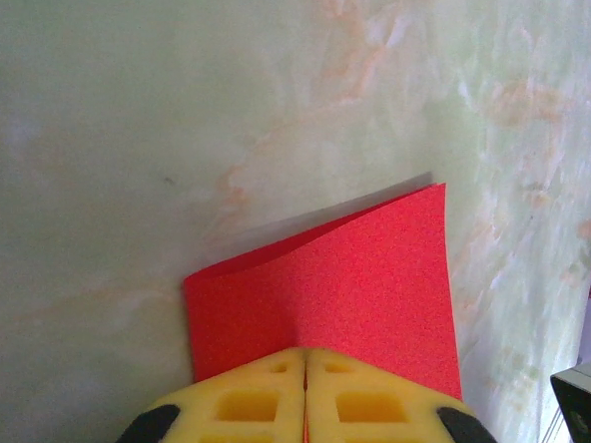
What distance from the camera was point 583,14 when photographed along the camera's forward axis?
0.248 metres

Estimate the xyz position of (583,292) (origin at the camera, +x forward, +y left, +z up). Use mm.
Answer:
(466, -349, -86)

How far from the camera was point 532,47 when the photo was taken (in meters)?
0.188

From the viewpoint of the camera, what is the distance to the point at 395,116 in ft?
0.367

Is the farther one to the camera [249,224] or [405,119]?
[405,119]

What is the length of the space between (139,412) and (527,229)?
0.781 feet

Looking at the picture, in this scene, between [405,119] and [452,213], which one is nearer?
[405,119]

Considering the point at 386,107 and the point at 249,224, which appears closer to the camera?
the point at 249,224

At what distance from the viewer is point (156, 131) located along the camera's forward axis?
2.49 inches

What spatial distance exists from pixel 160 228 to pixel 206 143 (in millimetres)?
17

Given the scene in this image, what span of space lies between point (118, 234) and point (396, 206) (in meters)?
0.079

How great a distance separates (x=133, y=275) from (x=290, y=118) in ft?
0.145

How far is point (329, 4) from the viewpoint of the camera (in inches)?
3.39

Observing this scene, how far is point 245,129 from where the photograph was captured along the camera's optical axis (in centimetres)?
7.5

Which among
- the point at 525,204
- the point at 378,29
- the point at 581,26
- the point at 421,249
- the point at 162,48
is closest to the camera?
the point at 162,48

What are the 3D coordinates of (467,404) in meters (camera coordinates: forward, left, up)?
(0.205, -0.091, -0.097)

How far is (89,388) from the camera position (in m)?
0.062

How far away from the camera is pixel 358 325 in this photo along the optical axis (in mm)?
109

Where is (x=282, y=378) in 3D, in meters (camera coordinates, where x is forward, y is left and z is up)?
(0.074, 0.003, -0.030)

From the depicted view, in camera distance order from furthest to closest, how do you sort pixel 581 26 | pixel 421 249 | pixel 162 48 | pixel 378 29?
pixel 581 26 → pixel 421 249 → pixel 378 29 → pixel 162 48

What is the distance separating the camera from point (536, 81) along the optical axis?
0.664ft

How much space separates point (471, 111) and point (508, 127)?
0.047m
